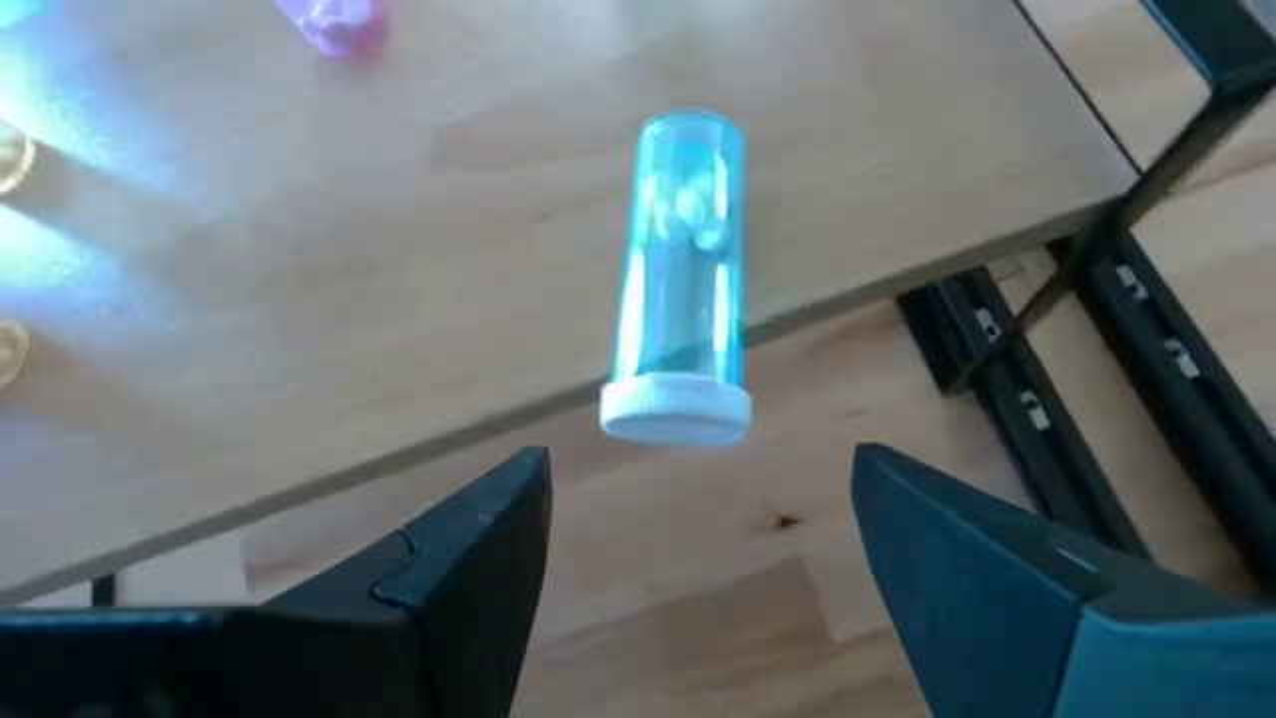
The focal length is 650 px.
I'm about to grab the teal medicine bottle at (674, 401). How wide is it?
About 2.3 cm
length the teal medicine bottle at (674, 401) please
About 6.9 cm
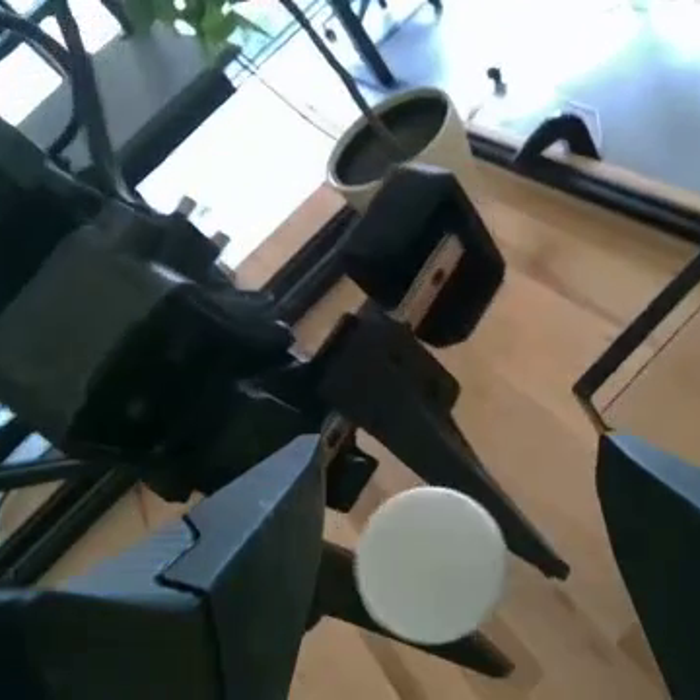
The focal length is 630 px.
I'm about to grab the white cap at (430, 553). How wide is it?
About 2.3 cm
